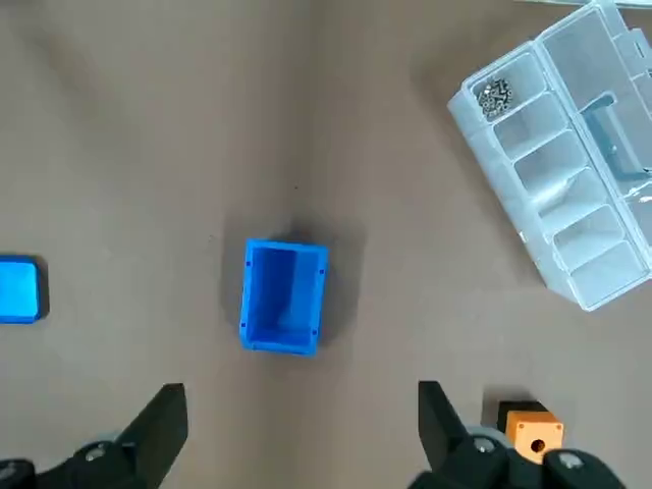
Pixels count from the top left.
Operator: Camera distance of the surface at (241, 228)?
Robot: About 24.5 inches from the camera.
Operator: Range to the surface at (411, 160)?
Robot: Depth: 23.9 inches.
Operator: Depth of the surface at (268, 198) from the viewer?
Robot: It's 24.2 inches away.
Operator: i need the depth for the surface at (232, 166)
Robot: It's 24.0 inches away.
